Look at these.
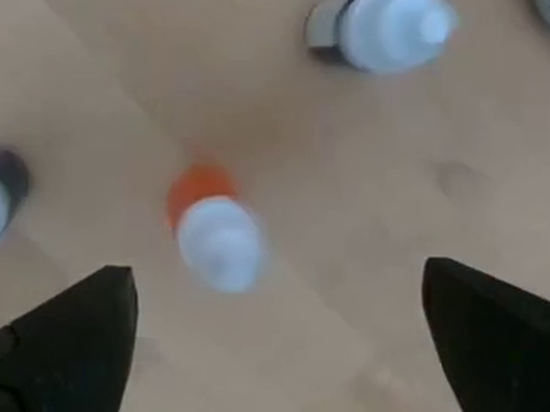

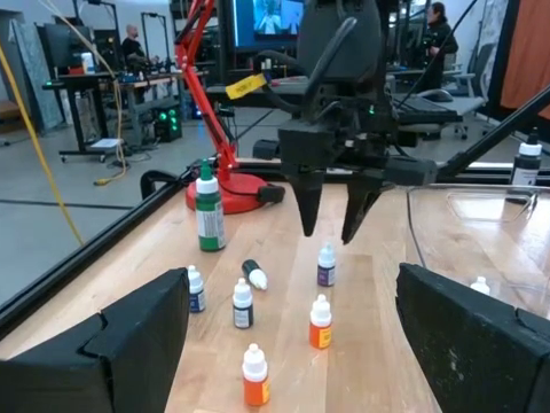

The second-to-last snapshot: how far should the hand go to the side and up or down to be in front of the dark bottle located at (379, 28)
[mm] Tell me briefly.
18mm right and 48mm up, then it's aligned.

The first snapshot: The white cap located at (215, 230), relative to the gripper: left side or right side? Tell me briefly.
Hmm, left.

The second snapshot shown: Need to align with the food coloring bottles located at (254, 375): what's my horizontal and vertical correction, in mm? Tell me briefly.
Translate 12mm left and 139mm down.

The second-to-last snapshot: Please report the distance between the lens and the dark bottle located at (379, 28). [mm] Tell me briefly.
Maybe 104mm.

